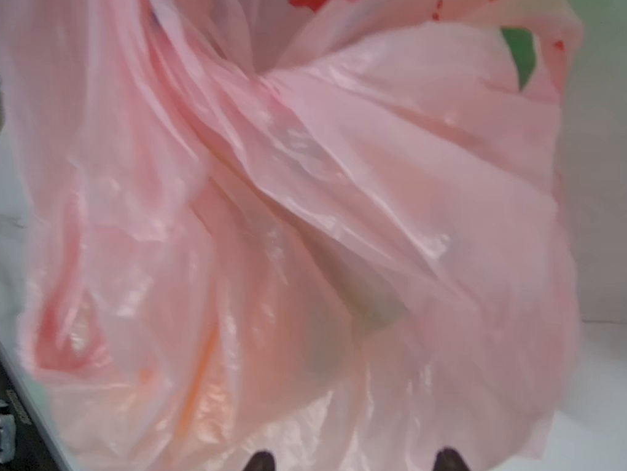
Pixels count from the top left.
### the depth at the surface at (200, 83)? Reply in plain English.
Looks like 9.8 cm.

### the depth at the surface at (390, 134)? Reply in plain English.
Looks like 9.4 cm.

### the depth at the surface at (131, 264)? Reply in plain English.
Looks like 10.9 cm.

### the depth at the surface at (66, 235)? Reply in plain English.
Looks like 11.6 cm.

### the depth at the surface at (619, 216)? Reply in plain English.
Looks like 17.3 cm.

